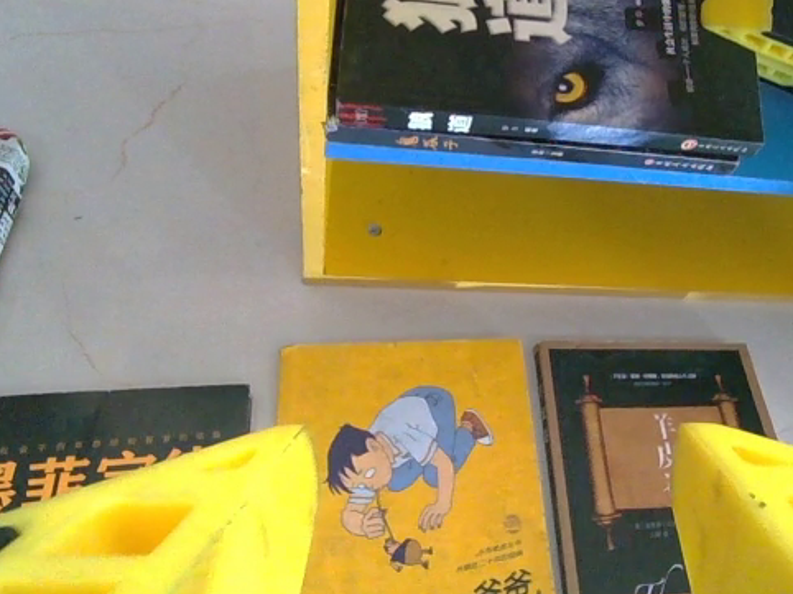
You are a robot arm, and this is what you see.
Trimming the image upward from its lower edge, which of the brown book at (617, 399) or the yellow book at (430, 517) is the first to be trimmed off?
A) the brown book
B) the yellow book
-> B
Looking from the camera, on which side of the yellow book at (430, 517) would you fail to find the brown book at (617, 399), right or left?
A) left
B) right
-> A
Claim one: the brown book at (617, 399) sits left of the yellow book at (430, 517). Claim two: the brown book at (617, 399) sits right of the yellow book at (430, 517). Which claim is false, the second claim or the first claim?
A) the second claim
B) the first claim
-> B
